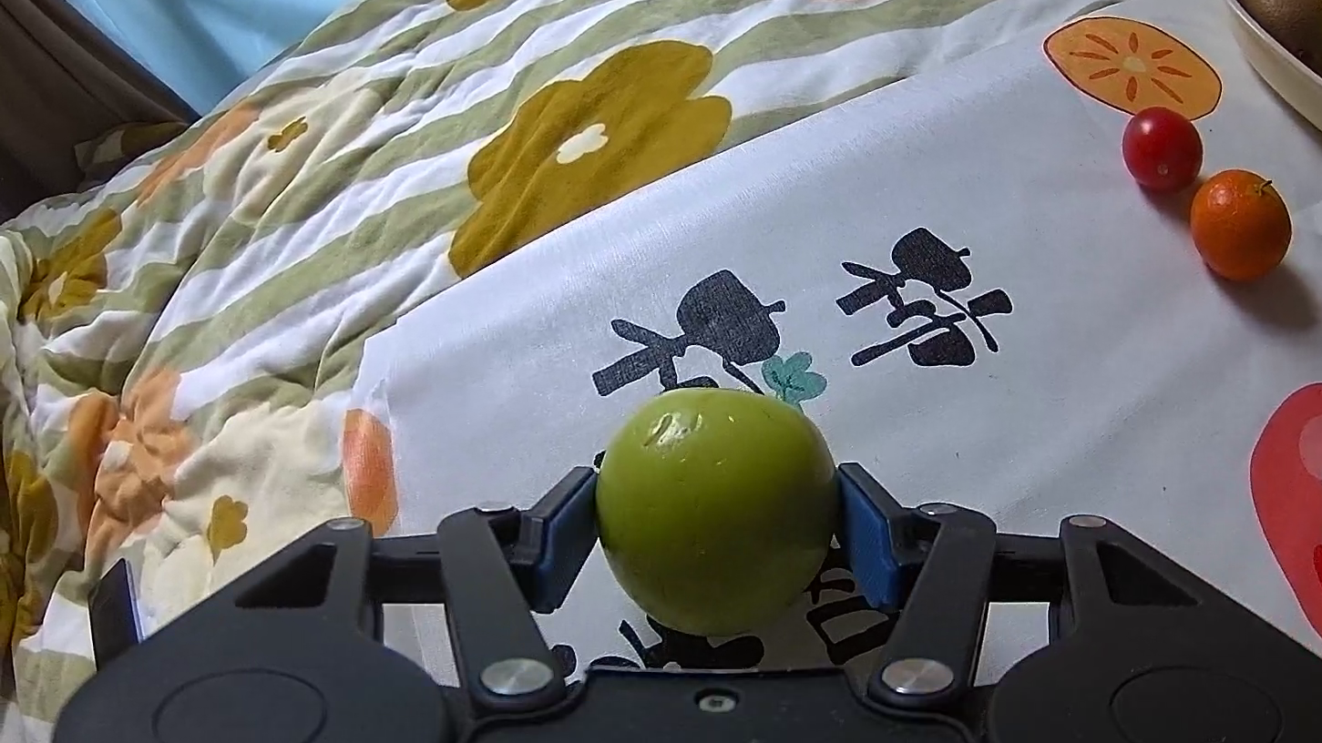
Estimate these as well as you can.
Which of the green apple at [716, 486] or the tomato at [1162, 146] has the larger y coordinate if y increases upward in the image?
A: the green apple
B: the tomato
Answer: B
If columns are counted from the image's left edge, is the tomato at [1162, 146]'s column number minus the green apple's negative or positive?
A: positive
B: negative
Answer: A
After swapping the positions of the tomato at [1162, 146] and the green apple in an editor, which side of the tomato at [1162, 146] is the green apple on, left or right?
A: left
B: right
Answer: B
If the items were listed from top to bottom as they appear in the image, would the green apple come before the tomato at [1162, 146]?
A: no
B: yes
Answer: A
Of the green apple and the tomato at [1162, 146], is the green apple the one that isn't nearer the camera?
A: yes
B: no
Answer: B
